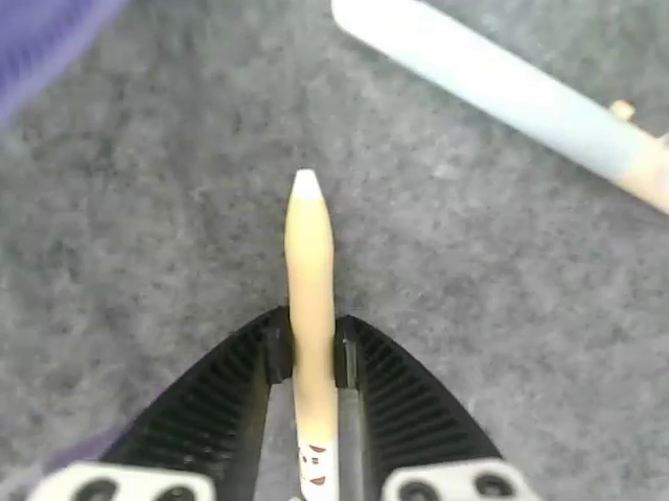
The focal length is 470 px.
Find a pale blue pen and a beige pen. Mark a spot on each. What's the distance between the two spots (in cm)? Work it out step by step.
Pale blue pen: pixel (503, 84), depth ≈ 10.2 cm
Beige pen: pixel (309, 249), depth ≈ 10.6 cm
Difference in the image plane ≈ 5.5 cm
Depth difference = 10.6 − 10.2 = 0.4 cm
Total distance = √(difference in the image plane² + depth difference²) = √(5.5² + 0.4²) = 5.5 cm
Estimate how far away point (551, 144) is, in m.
0.11
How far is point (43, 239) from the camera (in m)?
0.11
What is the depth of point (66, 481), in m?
0.07
